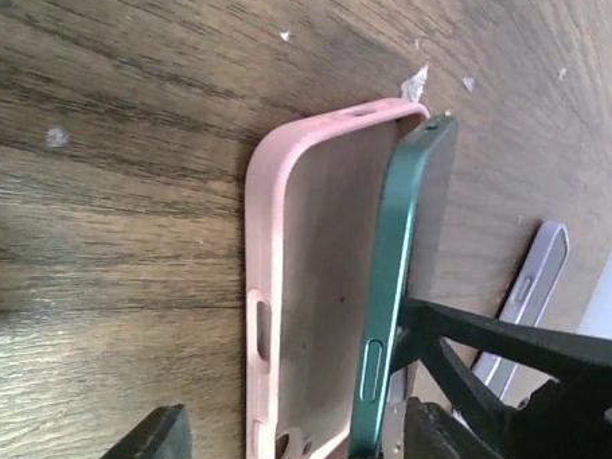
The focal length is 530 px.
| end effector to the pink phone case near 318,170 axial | 2.5 inches |
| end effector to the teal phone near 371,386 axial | 1.0 inches |
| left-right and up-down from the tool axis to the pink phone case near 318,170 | right by 0.2 inches and up by 1.2 inches |
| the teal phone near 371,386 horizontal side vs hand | right |
